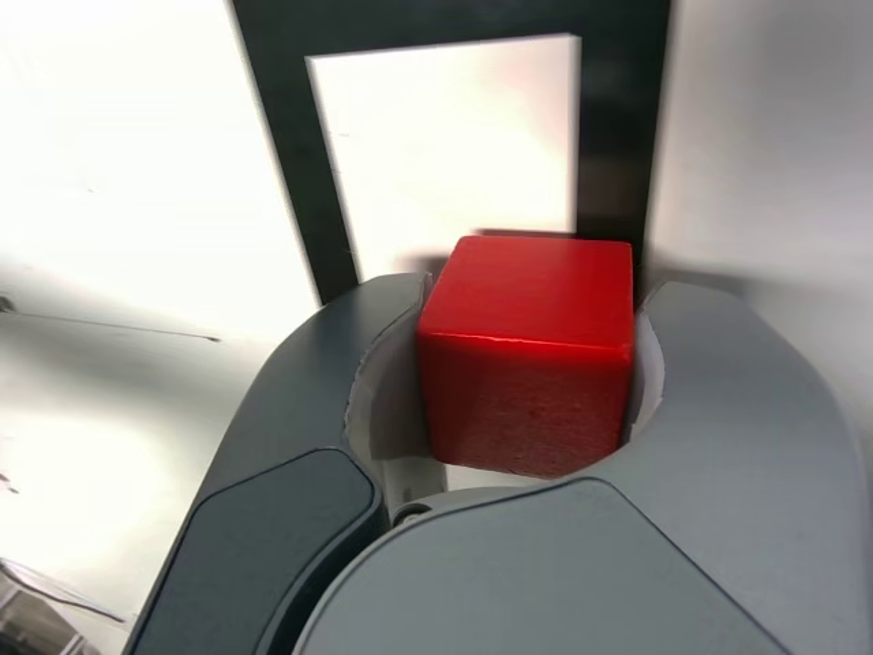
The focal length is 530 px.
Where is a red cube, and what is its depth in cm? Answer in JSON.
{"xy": [527, 356], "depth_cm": 9.8}
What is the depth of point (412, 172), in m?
0.14
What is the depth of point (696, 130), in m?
0.11
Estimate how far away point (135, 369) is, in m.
0.23
